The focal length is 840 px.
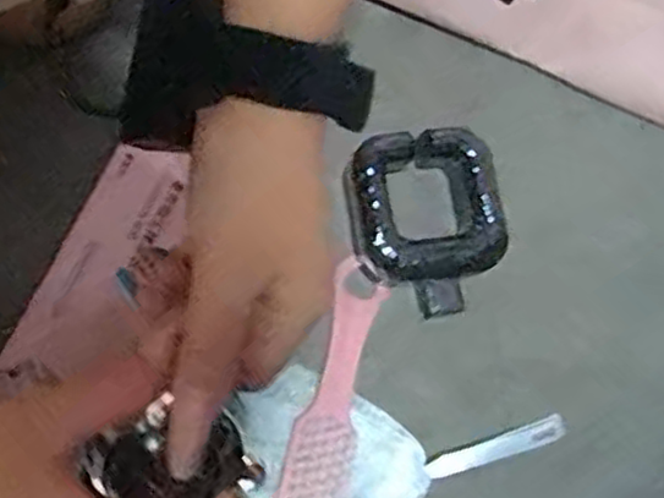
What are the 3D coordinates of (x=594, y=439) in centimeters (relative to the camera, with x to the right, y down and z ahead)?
(13.6, 10.0, 47.5)

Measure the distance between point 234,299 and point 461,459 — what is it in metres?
0.217

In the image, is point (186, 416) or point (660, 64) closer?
point (186, 416)

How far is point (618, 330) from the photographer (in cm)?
48.7

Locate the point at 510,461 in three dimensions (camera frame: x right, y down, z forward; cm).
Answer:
(9.1, 11.1, 46.6)

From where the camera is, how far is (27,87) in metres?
0.403

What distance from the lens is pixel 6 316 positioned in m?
0.411

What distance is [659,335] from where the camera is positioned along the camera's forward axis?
48.9cm

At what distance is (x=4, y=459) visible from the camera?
22.6 centimetres

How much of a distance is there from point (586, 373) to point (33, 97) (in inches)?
12.95

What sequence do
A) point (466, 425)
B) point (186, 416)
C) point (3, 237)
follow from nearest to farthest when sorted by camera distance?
point (186, 416) < point (3, 237) < point (466, 425)

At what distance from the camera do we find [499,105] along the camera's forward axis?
19.25 inches

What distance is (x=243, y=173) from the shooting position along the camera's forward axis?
0.871 feet

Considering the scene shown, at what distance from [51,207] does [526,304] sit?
0.264m

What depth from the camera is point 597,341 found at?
0.485 meters

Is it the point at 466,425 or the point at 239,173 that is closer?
the point at 239,173

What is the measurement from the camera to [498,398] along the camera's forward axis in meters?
0.471

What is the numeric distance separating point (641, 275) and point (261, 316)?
29.0 centimetres

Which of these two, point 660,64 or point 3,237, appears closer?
point 3,237

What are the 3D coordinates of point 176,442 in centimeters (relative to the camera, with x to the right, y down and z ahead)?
(-4.7, 5.8, 24.9)

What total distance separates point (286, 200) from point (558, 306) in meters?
0.262

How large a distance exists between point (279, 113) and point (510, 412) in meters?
0.271

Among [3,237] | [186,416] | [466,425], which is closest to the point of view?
[186,416]
